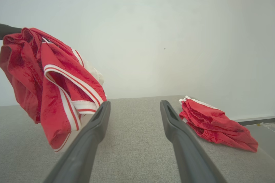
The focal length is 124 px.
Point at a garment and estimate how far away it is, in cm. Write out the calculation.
Location: (53, 84)
Endpoints: (19, 104), (81, 57)
Size in the image = √((81 − 19)² + (104 − 57)²) = 78 px
Real size ≈ 13.0 cm
Distance from the camera = focal length × real size / size in the image = 124 × 13.0 / 78 = 20.7 cm
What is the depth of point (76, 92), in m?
0.195
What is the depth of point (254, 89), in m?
0.754
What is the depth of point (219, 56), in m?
0.659
